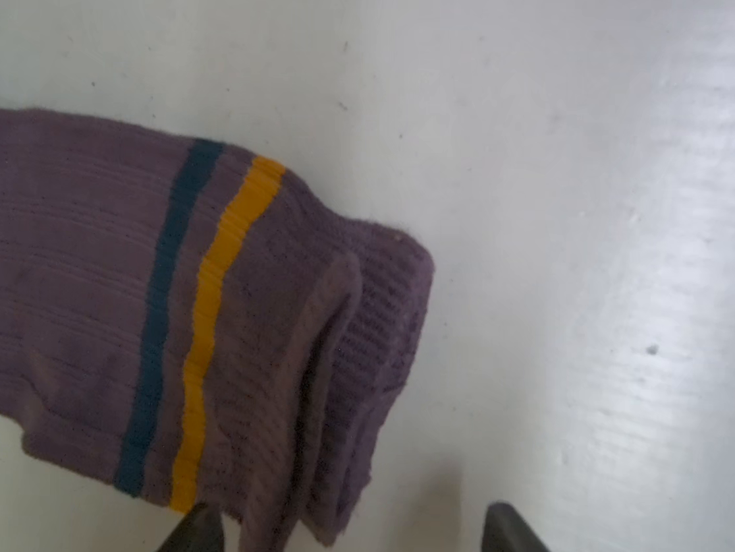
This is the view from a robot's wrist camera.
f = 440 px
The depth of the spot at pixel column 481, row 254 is 11.1 cm.
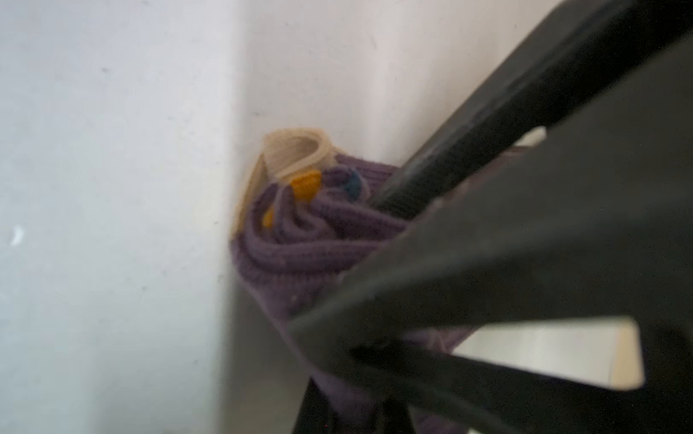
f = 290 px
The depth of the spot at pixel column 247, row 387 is 9.5 cm.
